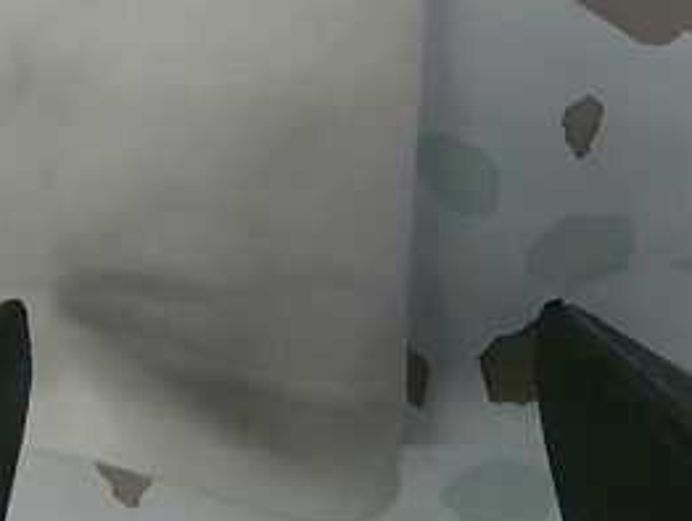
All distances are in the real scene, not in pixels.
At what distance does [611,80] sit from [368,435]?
7.0 centimetres

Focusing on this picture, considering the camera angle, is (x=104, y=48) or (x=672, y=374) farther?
(x=104, y=48)

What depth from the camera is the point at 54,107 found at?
0.488ft

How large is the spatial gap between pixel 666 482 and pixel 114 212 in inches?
3.56

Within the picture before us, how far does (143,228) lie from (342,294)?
32 mm

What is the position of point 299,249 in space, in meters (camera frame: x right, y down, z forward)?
(-0.007, -0.002, 0.156)

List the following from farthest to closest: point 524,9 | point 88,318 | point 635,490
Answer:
point 88,318 → point 524,9 → point 635,490

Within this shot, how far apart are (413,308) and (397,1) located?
1.87 inches

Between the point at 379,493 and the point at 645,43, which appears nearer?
the point at 645,43

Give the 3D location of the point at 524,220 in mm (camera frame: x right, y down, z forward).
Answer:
(25, -6, 148)

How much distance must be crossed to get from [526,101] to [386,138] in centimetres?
2.0

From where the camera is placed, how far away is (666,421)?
10.1 cm

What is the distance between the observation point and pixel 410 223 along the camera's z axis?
15.1 cm

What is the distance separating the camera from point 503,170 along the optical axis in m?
0.145

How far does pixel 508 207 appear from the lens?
0.148 metres

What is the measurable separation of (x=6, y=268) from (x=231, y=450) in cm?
4.8

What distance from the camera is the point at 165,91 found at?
14.5cm

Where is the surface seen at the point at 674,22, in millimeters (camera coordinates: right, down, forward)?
(41, -30, 131)

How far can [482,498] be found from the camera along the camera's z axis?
17.6 cm

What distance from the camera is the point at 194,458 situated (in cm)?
18.0

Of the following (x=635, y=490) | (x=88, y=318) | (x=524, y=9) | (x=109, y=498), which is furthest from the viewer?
(x=109, y=498)

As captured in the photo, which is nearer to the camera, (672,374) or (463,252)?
(672,374)

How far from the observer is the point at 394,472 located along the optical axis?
17.5 centimetres
